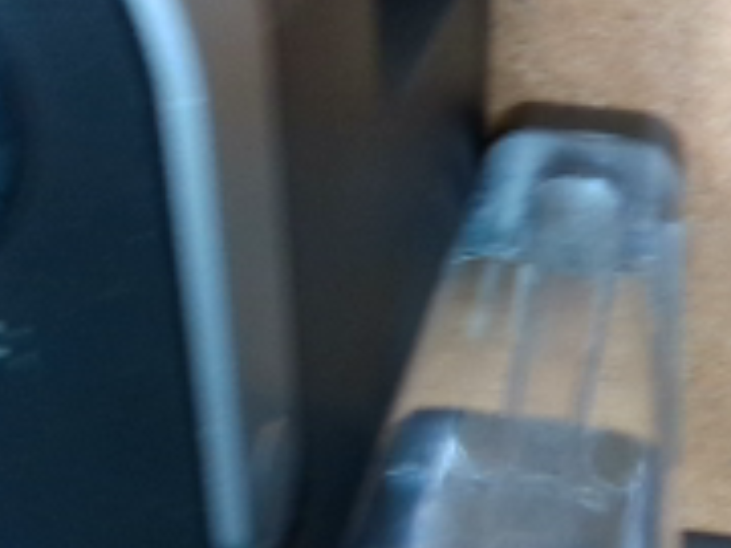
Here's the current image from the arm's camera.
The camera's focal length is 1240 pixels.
Does point (497, 428) fall at a range of less than 28 inches from the camera? Reply YES or NO.
YES

is point (473, 200) nearer to camera compared to point (119, 241)
Reply YES or NO.
NO

Find the distance between point (554, 237) and the camera. Reply in plain English.
In this image, the depth of point (554, 237) is roughly 16.3 inches.

Find the distance between point (257, 2) and the camera. Reply in plain English.
Point (257, 2) appears at a camera distance of 7.7 inches.

how far away is point (22, 2) from the camera in this shot
Reply in plain English.
The distance between the lens and point (22, 2) is 6.7 inches.

